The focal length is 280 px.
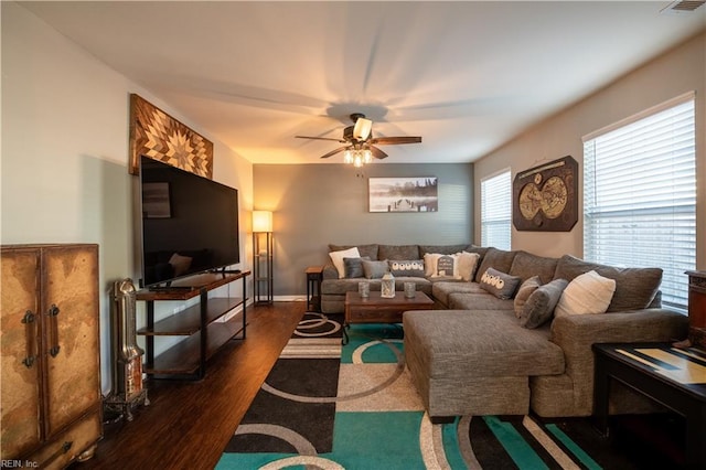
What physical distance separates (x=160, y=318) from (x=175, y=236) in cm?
83

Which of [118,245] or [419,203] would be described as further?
[419,203]

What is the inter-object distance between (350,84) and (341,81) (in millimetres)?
86

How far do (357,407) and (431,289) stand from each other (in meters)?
2.27

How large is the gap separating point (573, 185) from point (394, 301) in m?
2.10

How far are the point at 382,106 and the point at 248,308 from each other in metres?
3.52

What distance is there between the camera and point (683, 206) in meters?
1.88

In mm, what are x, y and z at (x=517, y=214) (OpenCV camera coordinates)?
(2159, -267, 3729)

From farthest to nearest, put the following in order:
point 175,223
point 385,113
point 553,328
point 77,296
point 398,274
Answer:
point 398,274 > point 385,113 > point 175,223 > point 553,328 > point 77,296

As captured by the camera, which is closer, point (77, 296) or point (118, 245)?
point (77, 296)

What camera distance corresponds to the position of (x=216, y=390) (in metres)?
2.18

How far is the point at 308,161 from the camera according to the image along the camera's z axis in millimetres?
4852

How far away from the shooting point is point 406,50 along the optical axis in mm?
1856

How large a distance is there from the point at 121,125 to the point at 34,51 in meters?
0.61

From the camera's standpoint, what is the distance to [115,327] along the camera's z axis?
196cm

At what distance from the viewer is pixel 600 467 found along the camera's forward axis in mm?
1413

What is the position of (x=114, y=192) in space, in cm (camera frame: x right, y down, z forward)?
(-174, -31, 208)

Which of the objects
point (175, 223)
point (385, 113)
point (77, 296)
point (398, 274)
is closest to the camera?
point (77, 296)

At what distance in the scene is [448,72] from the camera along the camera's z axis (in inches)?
83.6

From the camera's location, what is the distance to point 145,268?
1970 millimetres

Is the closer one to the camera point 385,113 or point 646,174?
point 646,174

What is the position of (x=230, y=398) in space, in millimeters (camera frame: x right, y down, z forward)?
(-889, 1184, 2059)

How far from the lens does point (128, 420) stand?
182 centimetres
